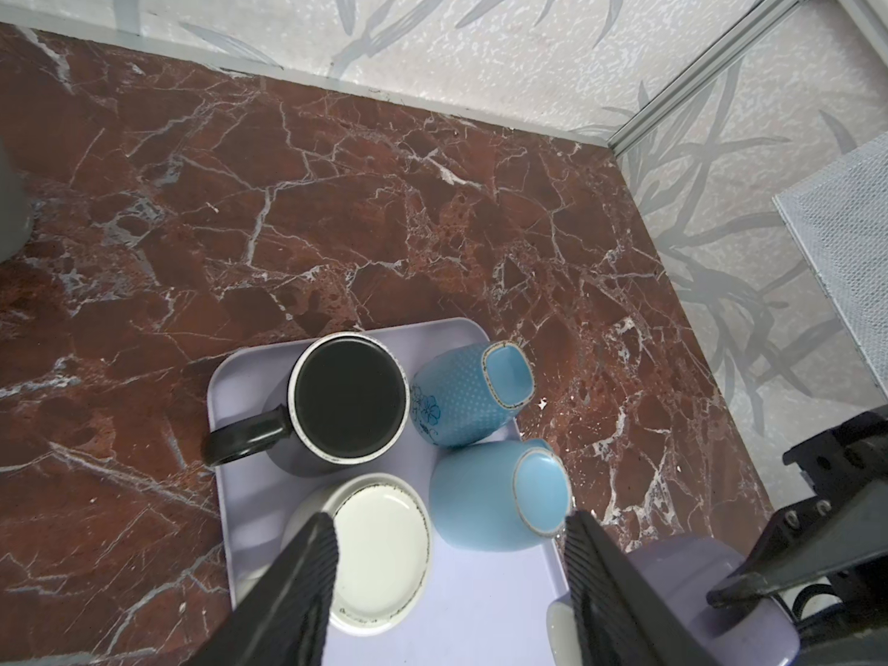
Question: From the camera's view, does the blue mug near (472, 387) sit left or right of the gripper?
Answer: Right

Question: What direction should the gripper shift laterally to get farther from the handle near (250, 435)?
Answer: Right

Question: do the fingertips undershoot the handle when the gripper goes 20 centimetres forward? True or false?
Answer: False

